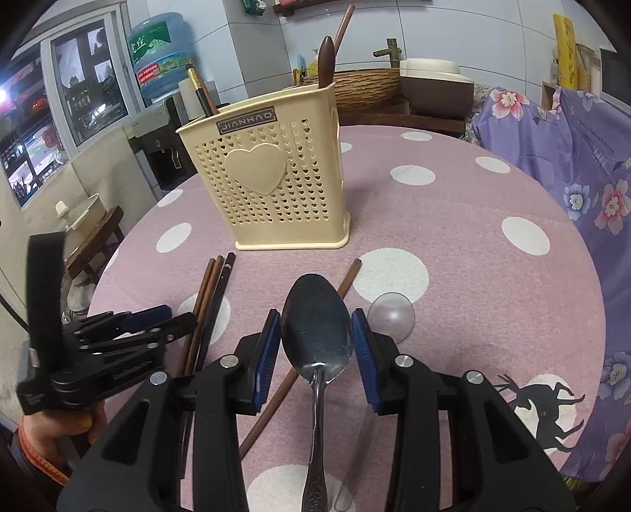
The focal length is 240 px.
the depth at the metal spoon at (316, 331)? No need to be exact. Close to 11 centimetres.
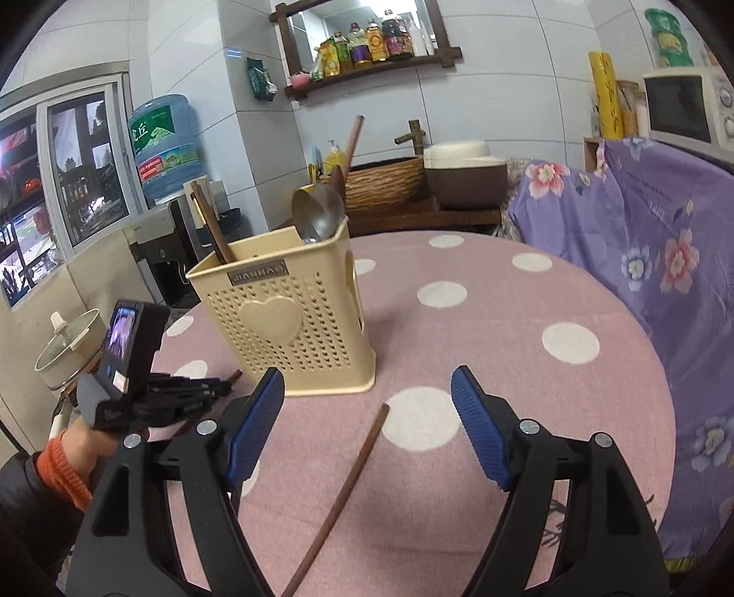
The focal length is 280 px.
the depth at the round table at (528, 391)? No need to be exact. Close to 22 centimetres.
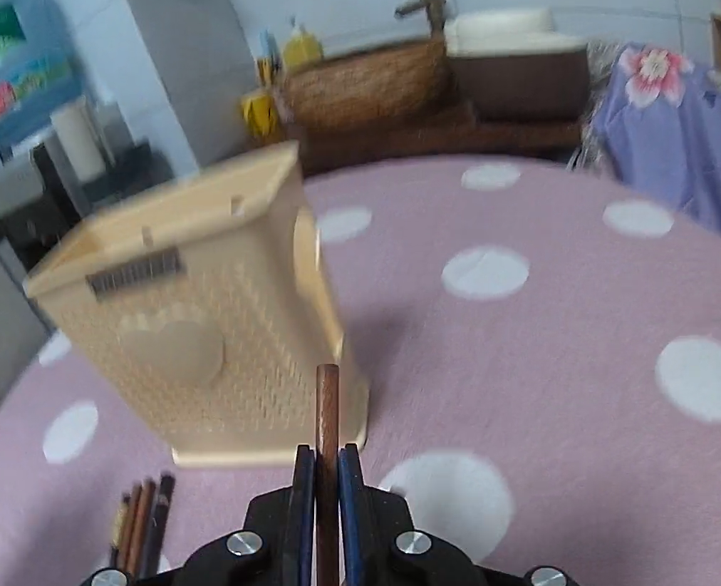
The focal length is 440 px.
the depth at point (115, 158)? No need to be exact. Close to 80 centimetres.
